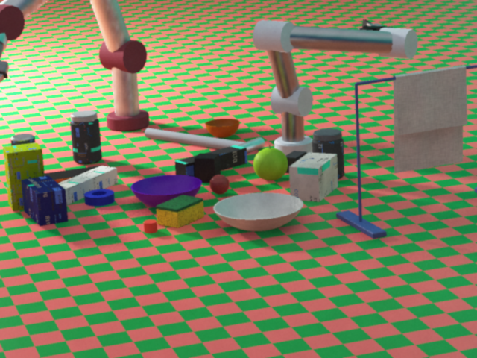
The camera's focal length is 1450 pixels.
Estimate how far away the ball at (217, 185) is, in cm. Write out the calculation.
Real size ≈ 4.2 cm
Opposite edges: (212, 191), (226, 177)
Apparent size = √((226 − 212)² + (191 − 177)²) = 20 px
Depth = focal length × real size / apparent size = 1450 × 4.2 / 20 = 304.5 cm
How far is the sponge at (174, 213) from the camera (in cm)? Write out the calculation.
Real size ≈ 10.3 cm
Opposite edges: (157, 220), (203, 202)
Apparent size = √((203 − 157)² + (220 − 202)²) = 49 px
Depth = focal length × real size / apparent size = 1450 × 10.3 / 49 = 304.8 cm
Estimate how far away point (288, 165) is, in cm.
328.3
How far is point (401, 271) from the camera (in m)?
2.624
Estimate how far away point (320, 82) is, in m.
4.188
